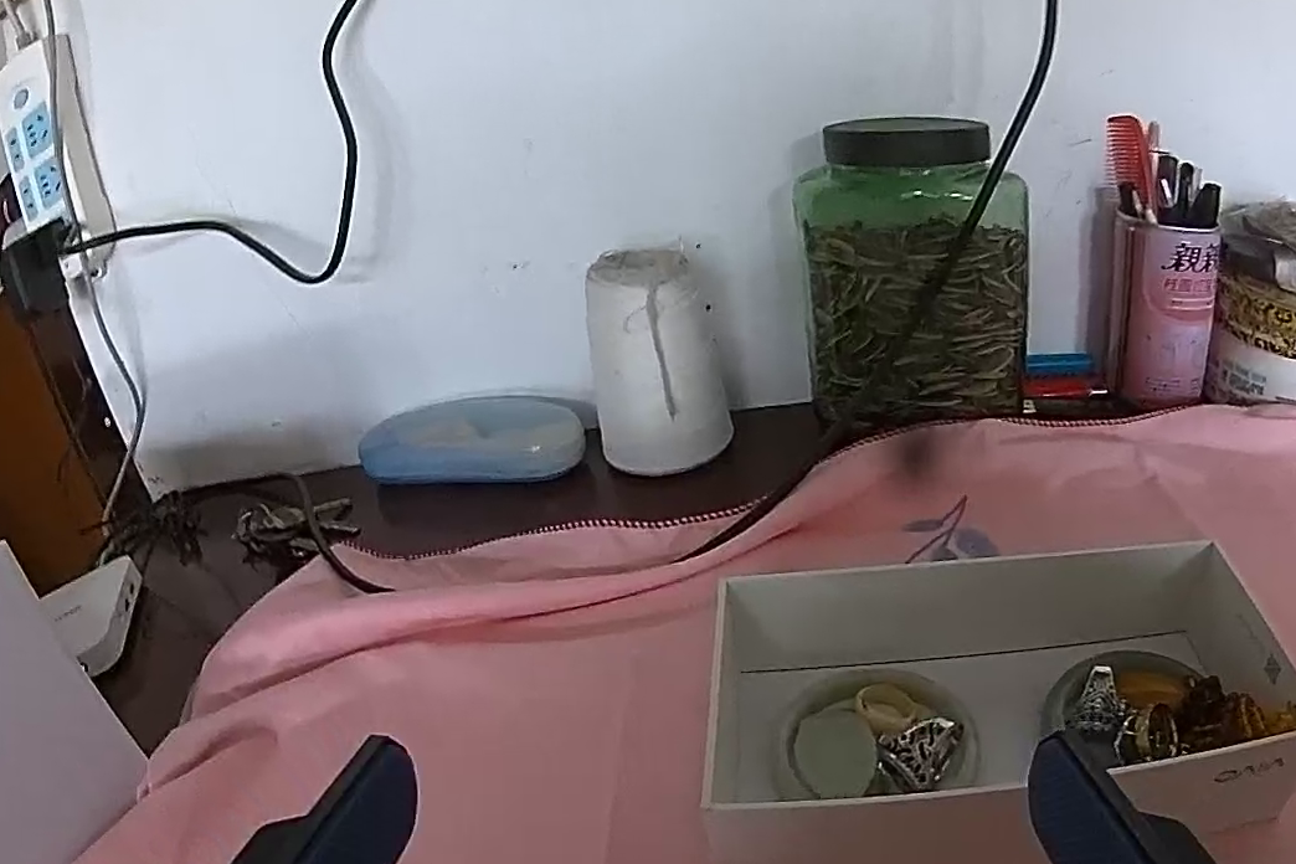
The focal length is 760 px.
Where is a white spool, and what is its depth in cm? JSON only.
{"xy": [656, 363], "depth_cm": 38.0}
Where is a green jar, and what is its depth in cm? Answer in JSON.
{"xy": [883, 211], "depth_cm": 33.4}
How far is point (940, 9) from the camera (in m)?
0.332
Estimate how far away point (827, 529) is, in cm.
34.4
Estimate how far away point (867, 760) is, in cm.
22.8
